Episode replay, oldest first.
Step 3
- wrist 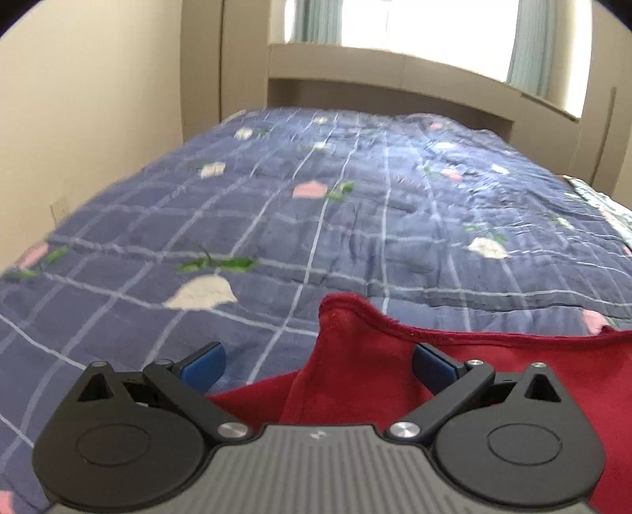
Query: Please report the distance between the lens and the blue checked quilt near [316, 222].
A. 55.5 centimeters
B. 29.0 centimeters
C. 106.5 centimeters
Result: B
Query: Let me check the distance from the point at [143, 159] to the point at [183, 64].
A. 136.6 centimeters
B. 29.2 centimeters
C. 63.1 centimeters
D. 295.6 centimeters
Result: C
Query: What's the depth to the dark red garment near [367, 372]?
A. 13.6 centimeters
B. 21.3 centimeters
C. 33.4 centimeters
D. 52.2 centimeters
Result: A
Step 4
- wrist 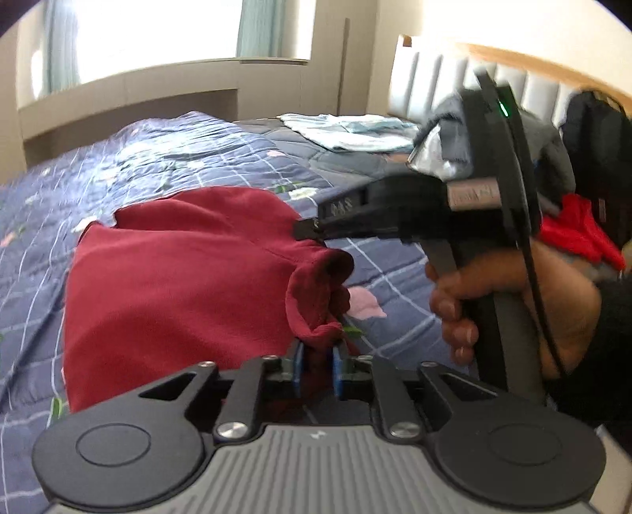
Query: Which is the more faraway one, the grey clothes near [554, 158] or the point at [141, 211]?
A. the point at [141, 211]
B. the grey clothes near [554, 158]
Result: B
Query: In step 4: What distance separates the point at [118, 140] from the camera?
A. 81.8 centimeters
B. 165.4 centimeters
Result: A
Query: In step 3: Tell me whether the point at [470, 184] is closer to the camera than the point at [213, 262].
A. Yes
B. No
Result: B
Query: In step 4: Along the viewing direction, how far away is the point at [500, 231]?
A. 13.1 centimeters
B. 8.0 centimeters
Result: A
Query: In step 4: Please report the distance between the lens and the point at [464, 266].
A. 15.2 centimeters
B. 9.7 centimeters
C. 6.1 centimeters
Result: A
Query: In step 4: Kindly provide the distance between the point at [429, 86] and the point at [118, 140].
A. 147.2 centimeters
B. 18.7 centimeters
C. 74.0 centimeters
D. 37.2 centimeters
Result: A
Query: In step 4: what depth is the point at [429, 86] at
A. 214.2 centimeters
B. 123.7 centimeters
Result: B
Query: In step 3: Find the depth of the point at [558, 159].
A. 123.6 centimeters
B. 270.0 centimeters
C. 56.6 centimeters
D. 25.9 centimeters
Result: A
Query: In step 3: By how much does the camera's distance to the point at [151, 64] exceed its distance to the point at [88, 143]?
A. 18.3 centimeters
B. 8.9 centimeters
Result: A
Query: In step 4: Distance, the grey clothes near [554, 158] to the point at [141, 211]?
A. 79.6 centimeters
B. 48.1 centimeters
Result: A
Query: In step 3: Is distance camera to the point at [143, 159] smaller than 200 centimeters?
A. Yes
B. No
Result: A
